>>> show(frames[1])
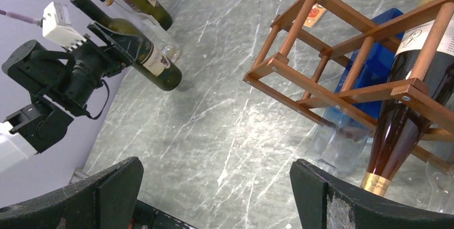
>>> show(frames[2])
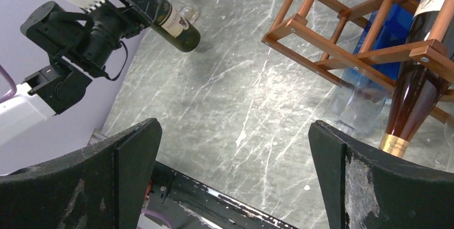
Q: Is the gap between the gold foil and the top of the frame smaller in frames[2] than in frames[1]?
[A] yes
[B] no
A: [A]
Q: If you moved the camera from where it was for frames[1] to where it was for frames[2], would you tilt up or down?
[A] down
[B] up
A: [A]
